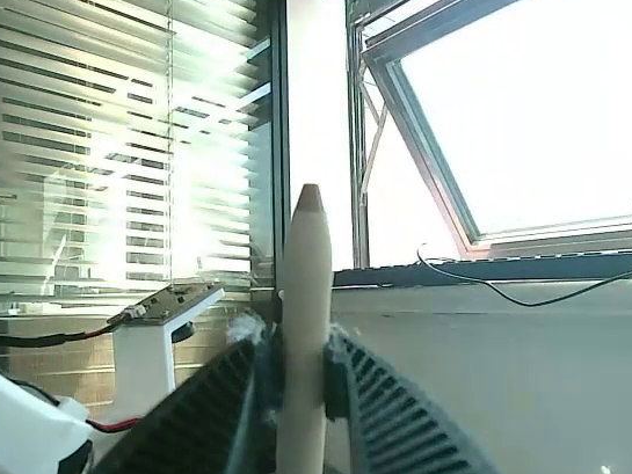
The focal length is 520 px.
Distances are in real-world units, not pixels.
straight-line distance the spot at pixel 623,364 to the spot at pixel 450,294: 171 mm
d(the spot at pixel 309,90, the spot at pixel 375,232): 283 mm
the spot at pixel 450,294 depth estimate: 553 mm
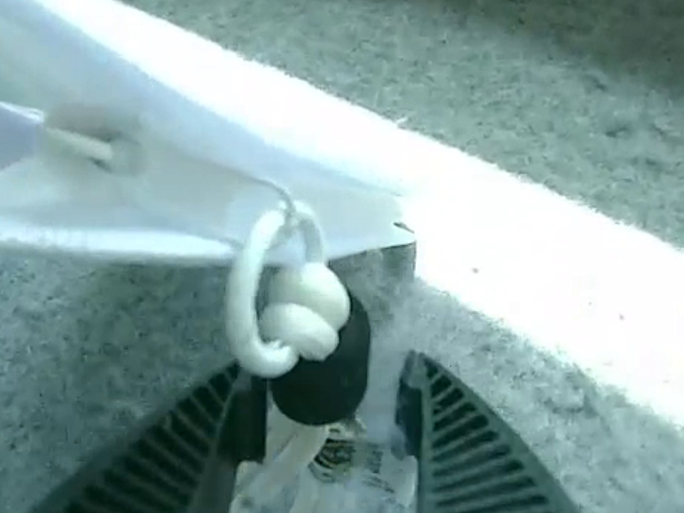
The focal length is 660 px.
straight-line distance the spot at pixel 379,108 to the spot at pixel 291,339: 214 mm
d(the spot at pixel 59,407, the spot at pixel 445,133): 197 mm
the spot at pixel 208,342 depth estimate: 244 mm
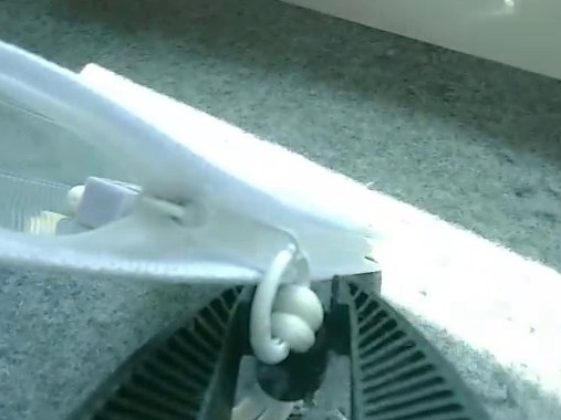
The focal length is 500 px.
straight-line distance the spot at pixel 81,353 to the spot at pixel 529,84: 361 mm
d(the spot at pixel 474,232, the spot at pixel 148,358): 238 mm
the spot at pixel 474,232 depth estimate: 288 mm
